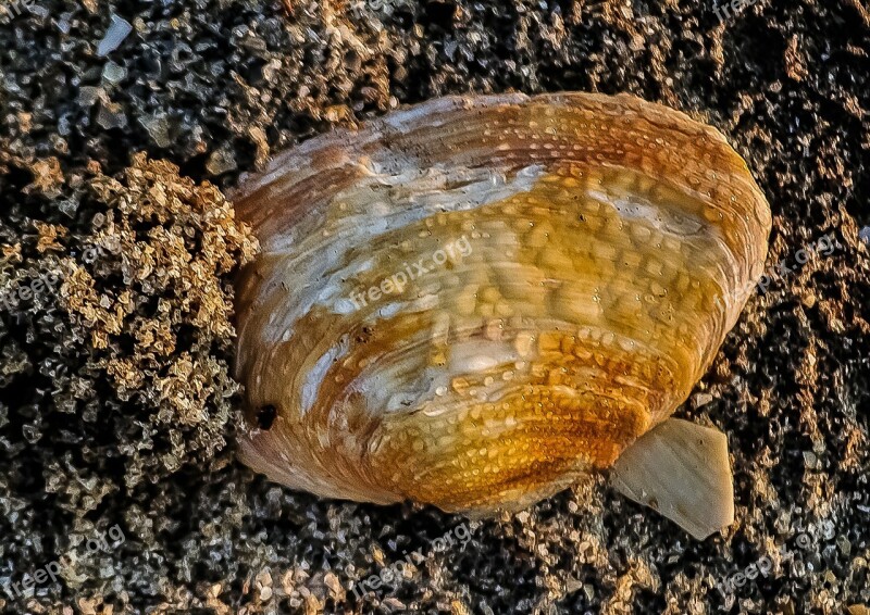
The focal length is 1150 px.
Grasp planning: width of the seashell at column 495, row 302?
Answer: Around 1.1 in
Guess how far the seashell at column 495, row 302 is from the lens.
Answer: Around 3.1 in
